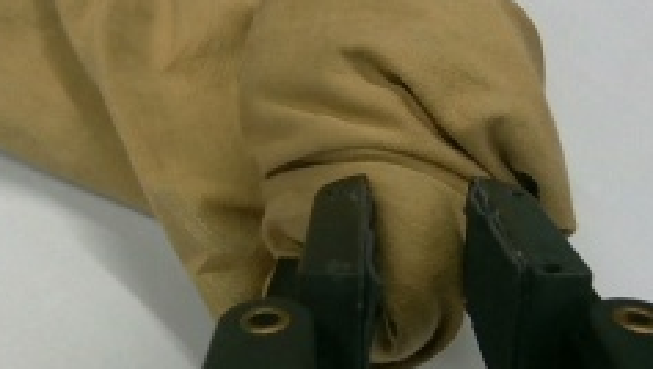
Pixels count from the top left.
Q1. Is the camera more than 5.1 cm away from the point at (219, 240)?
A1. Yes

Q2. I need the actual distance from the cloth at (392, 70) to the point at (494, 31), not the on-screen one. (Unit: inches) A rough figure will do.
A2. That's roughly 1 in.

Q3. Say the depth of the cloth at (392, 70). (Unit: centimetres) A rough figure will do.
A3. 10 cm or so.

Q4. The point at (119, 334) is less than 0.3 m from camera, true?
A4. Yes

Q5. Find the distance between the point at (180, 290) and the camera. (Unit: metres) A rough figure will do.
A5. Maybe 0.15 m.

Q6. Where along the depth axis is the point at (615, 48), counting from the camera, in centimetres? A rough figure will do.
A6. Depth: 23 cm.

